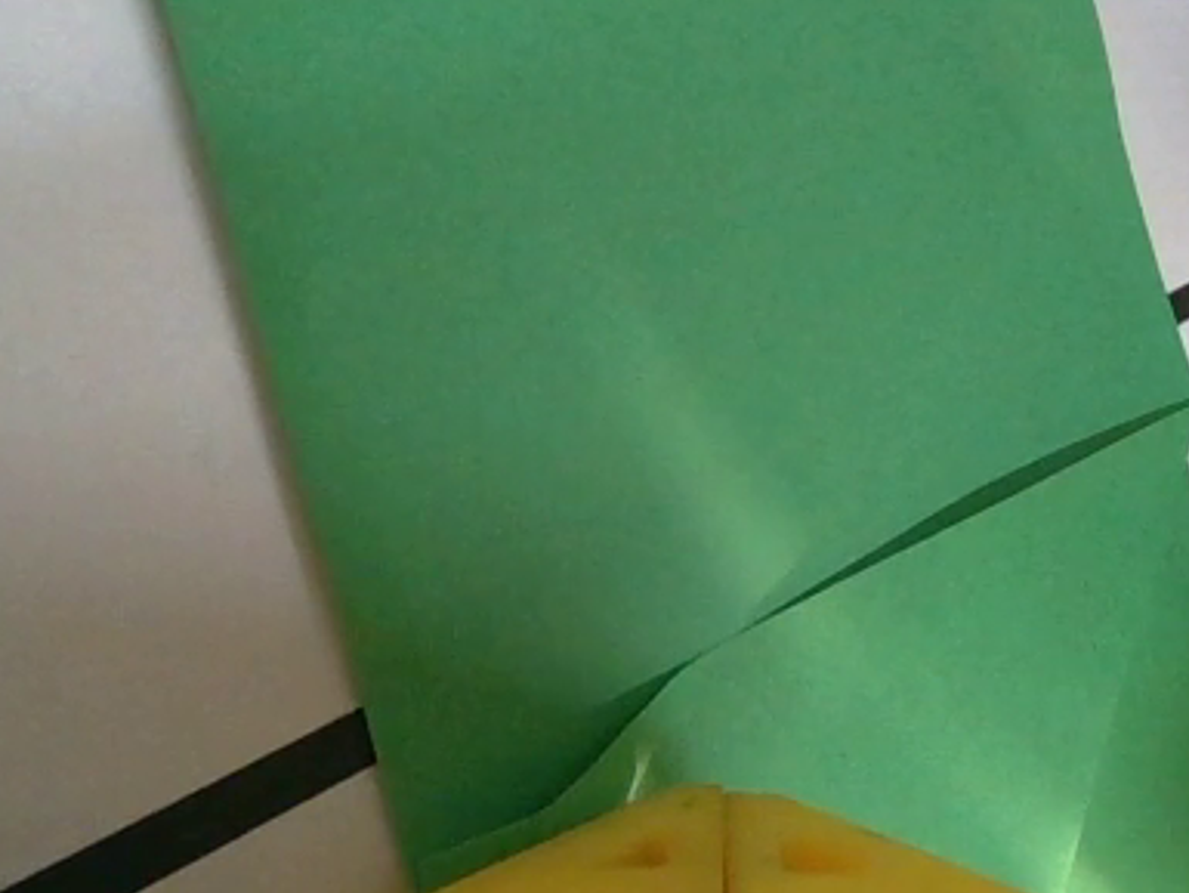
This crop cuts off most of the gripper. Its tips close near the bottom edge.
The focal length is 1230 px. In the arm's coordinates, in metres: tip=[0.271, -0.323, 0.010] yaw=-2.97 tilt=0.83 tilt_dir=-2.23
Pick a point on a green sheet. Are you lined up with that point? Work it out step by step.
Green sheet: at (631, 20)
Spot straight below the gripper: (686, 847)
Error right in the picture ≈ -0.007 m
Error up in the picture ≈ 0.065 m
Picture right, in the arm's axes = (cos(yaw), sin(yaw)) = (cos(-2.97), sin(-2.97)) = (-0.985, -0.171)
Picture up, in the arm's axes = (-sin(yaw), cos(yaw)) = (0.171, -0.985)
Move = error right * picture right + error up * picture up = -0.007 * (-0.985, -0.171) + 0.065 * (0.171, -0.985) = (0.018, -0.063) m
Target = tip + move = (0.271, -0.323) + (0.018, -0.063) = (0.289, -0.386) m
Distance to move = sqrt(0.018^2 + (-0.063)^2) = 0.066 m
Lined up (within 0.02 m)? 0.066 >= 0.02, so no
